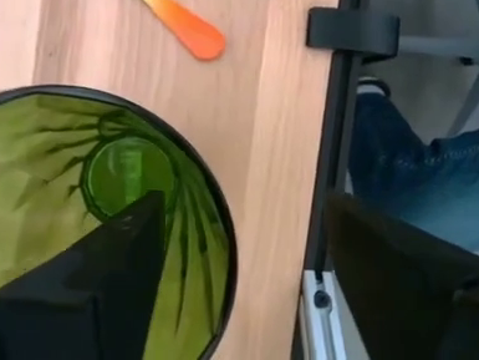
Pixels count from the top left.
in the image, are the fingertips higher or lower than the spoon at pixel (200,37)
Lower
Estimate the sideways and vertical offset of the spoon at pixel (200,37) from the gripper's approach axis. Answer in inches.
0.6 inches to the left and 1.1 inches up
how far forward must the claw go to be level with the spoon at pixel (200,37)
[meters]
Roughly 0.176 meters
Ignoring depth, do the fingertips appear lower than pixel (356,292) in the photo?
No
